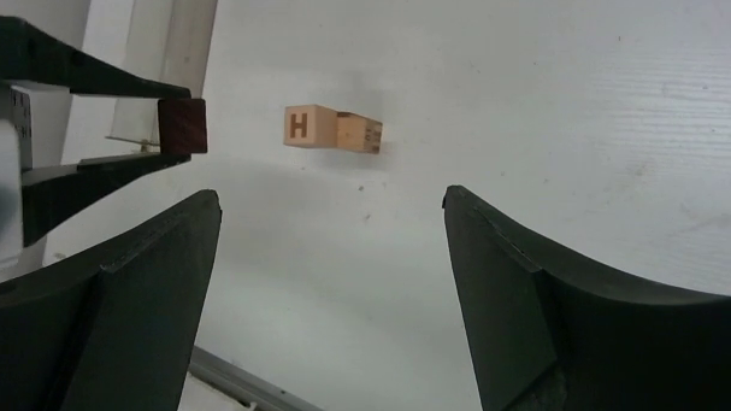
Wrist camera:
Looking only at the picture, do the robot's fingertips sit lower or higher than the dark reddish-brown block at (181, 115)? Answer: lower
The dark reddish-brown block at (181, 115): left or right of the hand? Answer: left
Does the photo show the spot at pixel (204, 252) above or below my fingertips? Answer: below
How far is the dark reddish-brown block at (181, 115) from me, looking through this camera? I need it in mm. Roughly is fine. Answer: 253 mm
